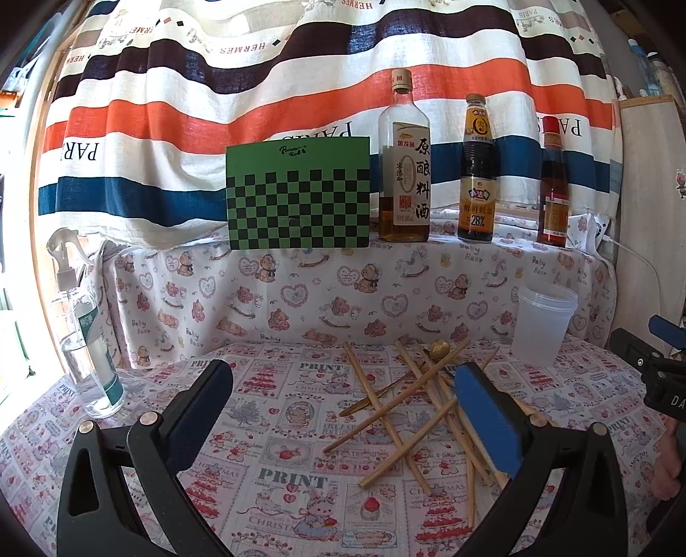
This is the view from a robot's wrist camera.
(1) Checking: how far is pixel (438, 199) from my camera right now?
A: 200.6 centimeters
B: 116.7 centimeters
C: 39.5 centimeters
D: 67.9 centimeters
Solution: C
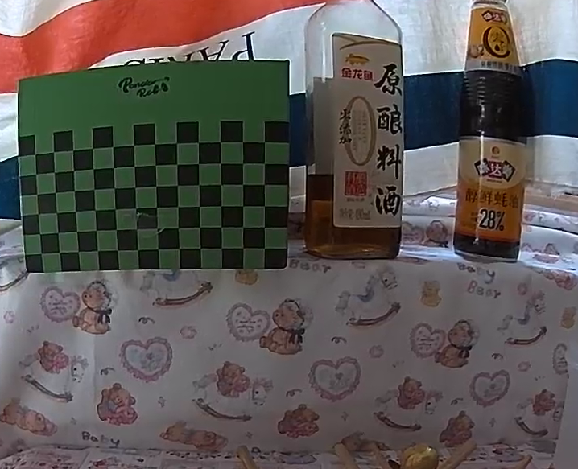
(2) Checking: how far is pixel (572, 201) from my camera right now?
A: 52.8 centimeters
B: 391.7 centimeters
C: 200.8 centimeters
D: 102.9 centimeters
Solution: A
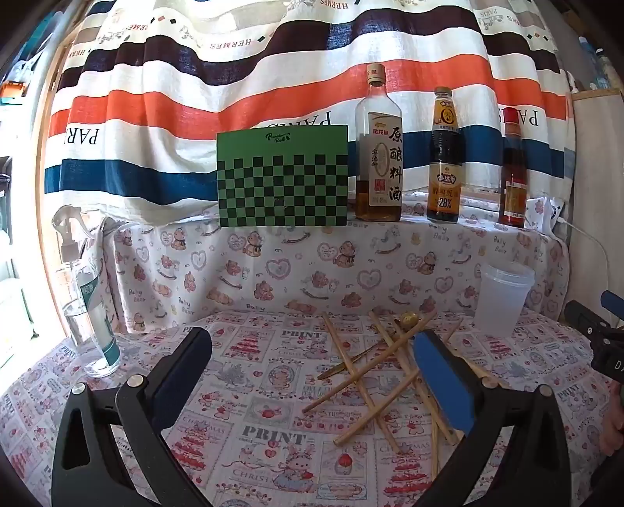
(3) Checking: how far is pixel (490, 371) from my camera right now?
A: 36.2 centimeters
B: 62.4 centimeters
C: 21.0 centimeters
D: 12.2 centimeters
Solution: C
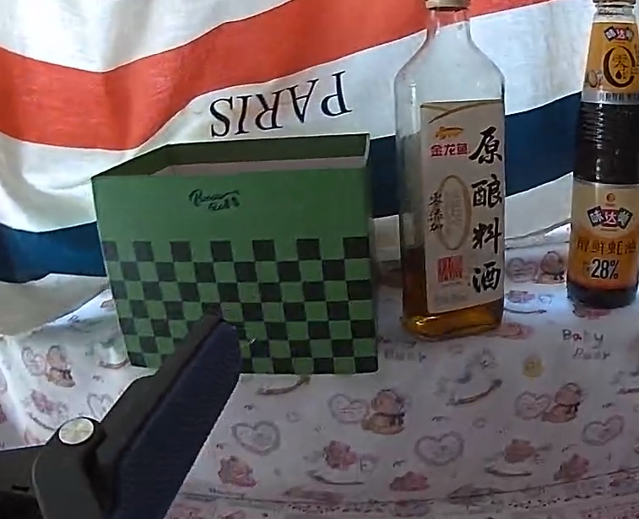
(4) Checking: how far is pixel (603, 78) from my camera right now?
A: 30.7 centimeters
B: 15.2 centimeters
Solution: A
